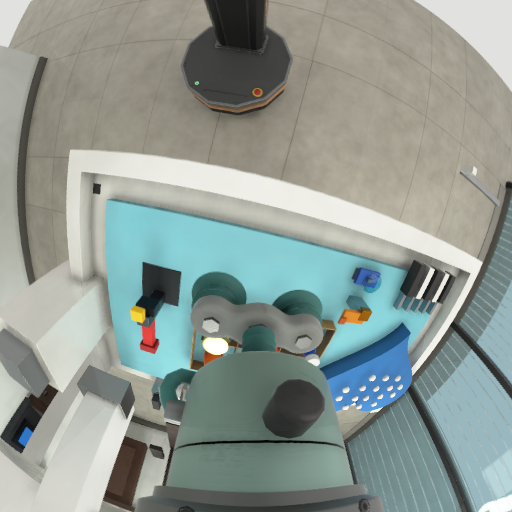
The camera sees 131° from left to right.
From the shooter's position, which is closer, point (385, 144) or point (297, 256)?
point (297, 256)

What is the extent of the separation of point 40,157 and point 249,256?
2097 mm

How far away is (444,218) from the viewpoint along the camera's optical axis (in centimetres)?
133.8

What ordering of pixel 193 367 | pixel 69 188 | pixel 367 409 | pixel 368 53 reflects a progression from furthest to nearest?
pixel 368 53 > pixel 367 409 > pixel 193 367 > pixel 69 188

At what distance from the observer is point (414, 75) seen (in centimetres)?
93.6

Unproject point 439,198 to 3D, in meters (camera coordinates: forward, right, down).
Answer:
(1.281, 1.421, -0.445)

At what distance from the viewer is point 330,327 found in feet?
1.664

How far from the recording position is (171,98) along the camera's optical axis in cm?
106.9

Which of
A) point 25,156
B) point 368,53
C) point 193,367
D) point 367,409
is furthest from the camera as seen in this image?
point 25,156

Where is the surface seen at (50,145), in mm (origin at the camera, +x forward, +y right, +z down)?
(1099, -1664, -895)

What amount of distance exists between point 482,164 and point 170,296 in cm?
249.1

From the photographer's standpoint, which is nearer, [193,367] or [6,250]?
[193,367]

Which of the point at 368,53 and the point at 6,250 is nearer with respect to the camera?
the point at 368,53

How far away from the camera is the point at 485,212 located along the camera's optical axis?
1.293 m

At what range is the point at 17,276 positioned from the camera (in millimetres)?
1301

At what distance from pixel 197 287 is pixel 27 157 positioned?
2422 millimetres

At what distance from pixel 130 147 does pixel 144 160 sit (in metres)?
1.129

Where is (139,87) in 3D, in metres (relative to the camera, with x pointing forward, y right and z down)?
(1.019, -0.756, -1.093)

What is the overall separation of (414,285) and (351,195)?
985mm

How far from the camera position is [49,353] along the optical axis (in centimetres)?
29.5

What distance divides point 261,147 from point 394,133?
2.987 ft

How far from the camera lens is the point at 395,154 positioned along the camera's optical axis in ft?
3.893

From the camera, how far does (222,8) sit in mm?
444
